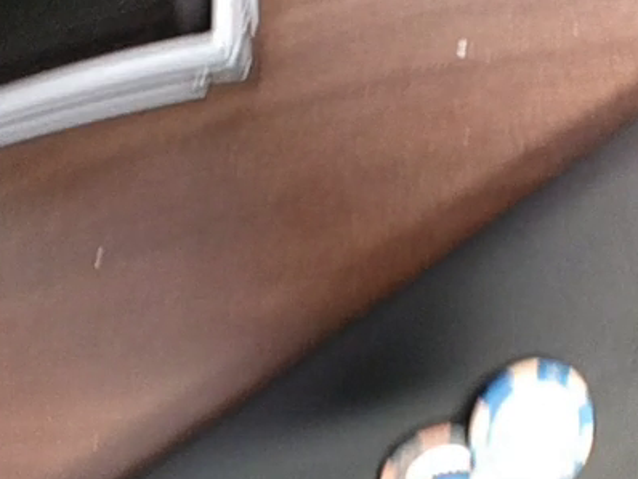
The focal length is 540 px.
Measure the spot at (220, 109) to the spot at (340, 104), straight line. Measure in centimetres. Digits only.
3.7
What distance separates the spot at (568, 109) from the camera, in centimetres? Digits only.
14.6
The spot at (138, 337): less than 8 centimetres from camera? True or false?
false
